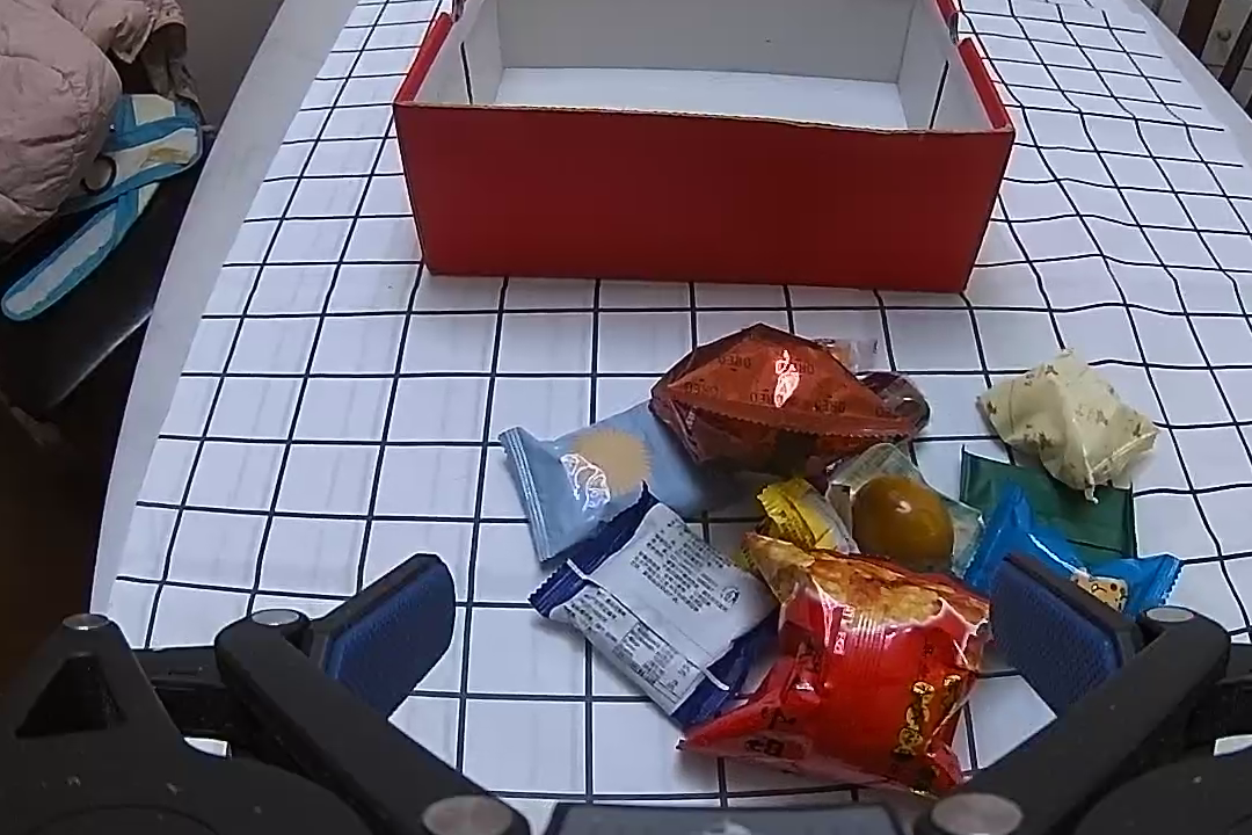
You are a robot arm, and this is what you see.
Q1. Is the gripper opening of 100 millimetres wide enough to fit around the copper-brown Oreo packet at pixel (768, 401)?
A1. Yes

Q2. Quick one: in the image, is the pale blue snack packet at pixel (574, 480) right of the copper-brown Oreo packet at pixel (768, 401) or left of it?
A2. left

